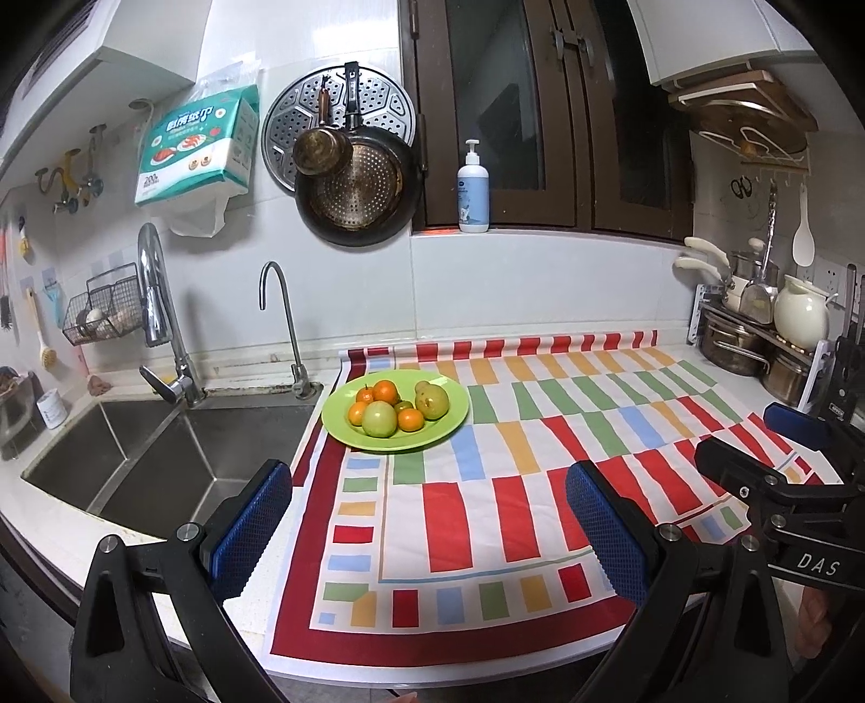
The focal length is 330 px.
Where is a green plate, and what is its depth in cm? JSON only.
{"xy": [451, 425], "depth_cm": 43.9}
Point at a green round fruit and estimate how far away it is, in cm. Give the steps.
Location: (379, 419)
Opposite edges: (361, 419), (397, 419)
Size in pixels = 397 - 361 = 36 px
Physical size: about 4.7 cm
Distance = focal length * physical size / size in pixels = 330 * 4.7 / 36 = 43.1 cm
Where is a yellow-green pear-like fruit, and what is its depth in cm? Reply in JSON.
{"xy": [432, 400], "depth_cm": 45.9}
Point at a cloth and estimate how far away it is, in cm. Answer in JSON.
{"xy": [518, 487], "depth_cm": 35.0}
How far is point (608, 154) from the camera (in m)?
0.569
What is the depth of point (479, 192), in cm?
56.0
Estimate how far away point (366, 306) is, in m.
0.640
